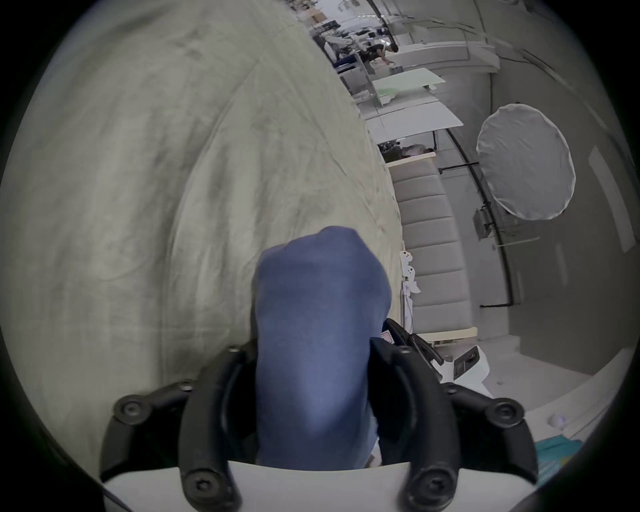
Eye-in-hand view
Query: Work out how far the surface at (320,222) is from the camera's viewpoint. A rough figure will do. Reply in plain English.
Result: In camera coordinates, the surface at (320,222) has a depth of 18 centimetres.
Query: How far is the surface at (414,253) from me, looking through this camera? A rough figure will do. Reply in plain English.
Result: Along the camera's viewing axis, the surface at (414,253) is 100 centimetres out.
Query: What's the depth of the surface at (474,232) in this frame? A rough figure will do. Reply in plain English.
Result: From where the picture was taken, the surface at (474,232) is about 555 centimetres away.
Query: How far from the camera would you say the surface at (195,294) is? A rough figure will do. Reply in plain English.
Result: Along the camera's viewing axis, the surface at (195,294) is 7 centimetres out.
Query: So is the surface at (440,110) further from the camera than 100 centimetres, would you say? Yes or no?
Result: Yes.
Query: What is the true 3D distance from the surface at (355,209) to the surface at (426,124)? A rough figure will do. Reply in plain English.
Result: The estimated distance from the surface at (426,124) to the surface at (355,209) is 307 centimetres.
